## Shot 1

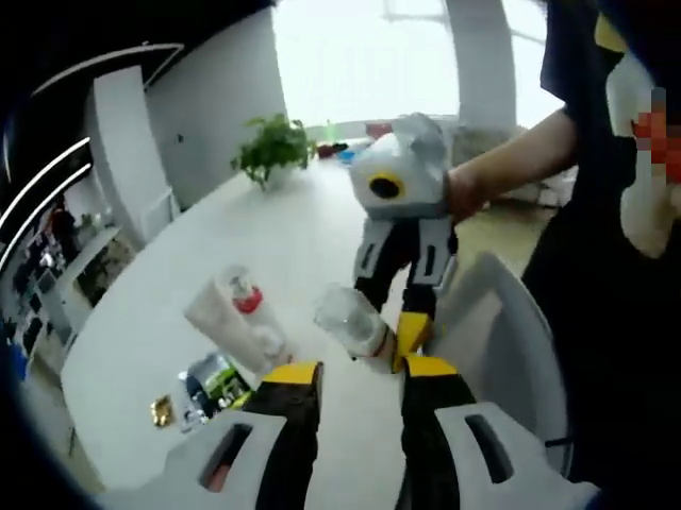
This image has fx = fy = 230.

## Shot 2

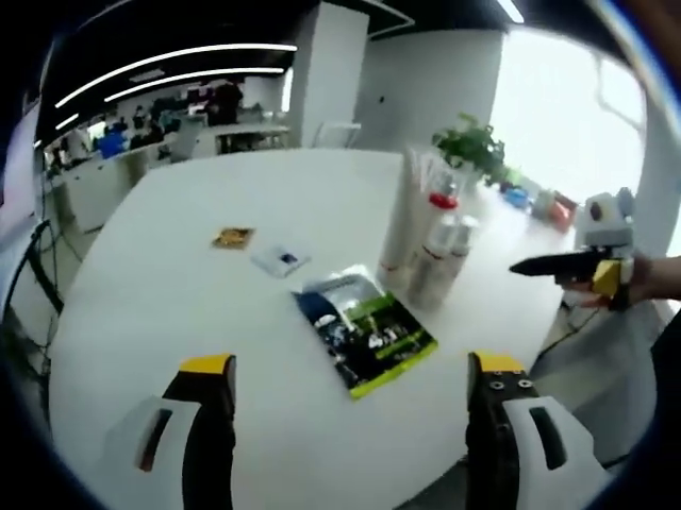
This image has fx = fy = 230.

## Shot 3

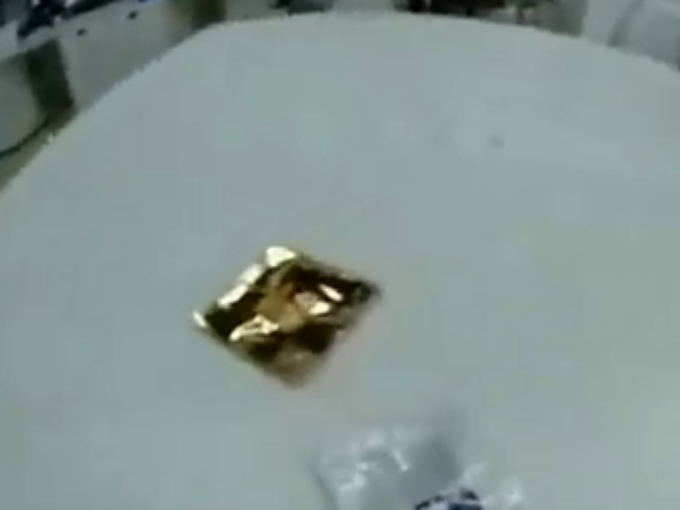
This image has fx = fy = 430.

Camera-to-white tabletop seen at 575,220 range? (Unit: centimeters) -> 23.3
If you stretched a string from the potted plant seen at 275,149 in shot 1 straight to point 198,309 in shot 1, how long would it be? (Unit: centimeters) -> 79.6
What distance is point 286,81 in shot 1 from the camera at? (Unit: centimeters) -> 181.9
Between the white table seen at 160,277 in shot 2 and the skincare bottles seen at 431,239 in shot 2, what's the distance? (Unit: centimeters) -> 37.4
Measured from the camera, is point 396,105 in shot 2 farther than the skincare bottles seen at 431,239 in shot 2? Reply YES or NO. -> YES
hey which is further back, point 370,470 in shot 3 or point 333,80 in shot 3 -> point 333,80 in shot 3
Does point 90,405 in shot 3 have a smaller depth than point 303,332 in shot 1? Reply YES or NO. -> YES
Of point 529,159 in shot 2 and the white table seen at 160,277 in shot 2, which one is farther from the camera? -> point 529,159 in shot 2
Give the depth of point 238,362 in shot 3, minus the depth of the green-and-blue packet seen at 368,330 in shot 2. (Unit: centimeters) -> -6.5
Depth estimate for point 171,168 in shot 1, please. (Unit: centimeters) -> 257.6
